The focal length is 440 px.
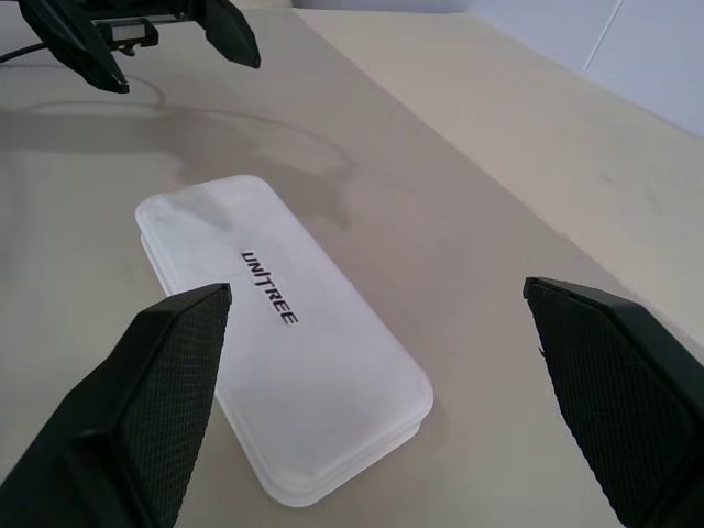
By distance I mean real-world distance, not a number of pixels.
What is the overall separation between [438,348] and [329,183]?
164 millimetres

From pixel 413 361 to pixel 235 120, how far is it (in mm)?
271

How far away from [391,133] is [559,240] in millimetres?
181

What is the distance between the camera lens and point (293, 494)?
16.3cm

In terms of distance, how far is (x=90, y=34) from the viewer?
0.609ft

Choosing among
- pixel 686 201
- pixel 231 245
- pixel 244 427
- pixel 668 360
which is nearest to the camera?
pixel 668 360

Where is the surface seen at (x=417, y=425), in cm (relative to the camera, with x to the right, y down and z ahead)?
(3.3, 7.5, 20.0)

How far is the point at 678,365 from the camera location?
62 millimetres

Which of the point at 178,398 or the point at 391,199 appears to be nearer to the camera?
the point at 178,398

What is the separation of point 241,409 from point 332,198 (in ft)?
0.619

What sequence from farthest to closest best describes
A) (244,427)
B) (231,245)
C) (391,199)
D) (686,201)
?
(686,201) > (391,199) > (231,245) > (244,427)

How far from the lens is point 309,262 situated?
23.9 cm

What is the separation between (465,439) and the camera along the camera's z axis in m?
0.198

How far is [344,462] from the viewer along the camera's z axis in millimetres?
171

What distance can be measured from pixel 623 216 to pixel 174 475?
44.8 cm

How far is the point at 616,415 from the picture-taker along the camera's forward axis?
0.226 ft

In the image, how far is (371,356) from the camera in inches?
8.02

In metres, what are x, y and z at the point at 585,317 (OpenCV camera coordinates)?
(0.043, 0.010, 0.078)

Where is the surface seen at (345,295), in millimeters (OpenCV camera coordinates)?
(0, 17, 228)

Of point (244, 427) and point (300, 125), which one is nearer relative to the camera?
point (244, 427)

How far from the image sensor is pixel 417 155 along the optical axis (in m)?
0.398

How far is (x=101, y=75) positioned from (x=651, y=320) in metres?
0.217

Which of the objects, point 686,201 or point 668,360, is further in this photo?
point 686,201
